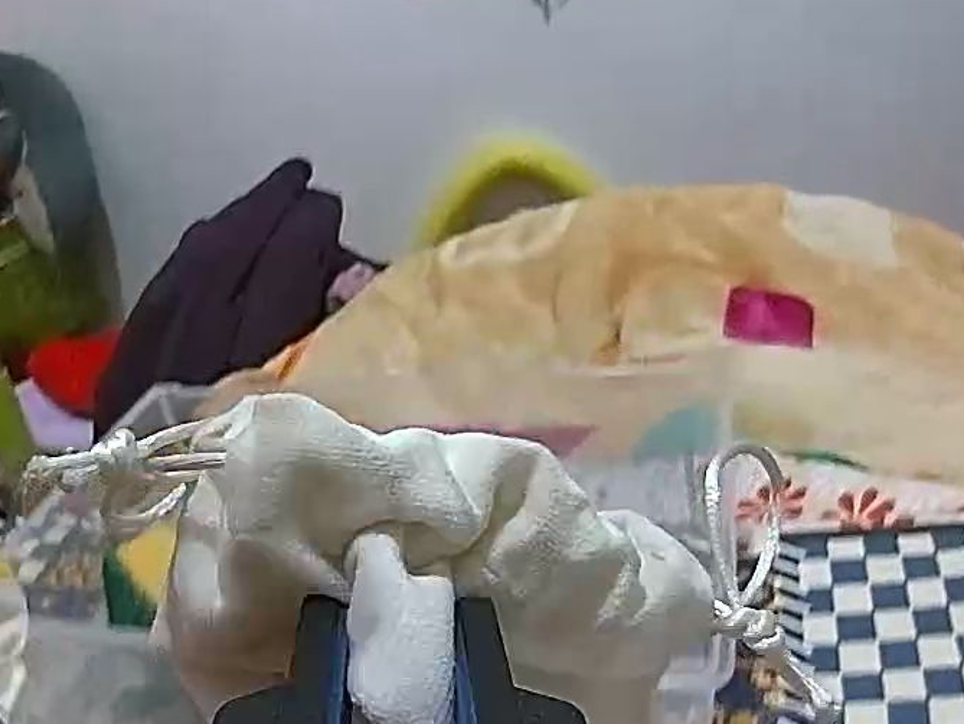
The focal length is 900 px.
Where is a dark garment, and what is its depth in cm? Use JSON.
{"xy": [238, 292], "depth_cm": 100.5}
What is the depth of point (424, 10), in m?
1.52
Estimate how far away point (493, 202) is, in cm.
163.9
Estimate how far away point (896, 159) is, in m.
1.38
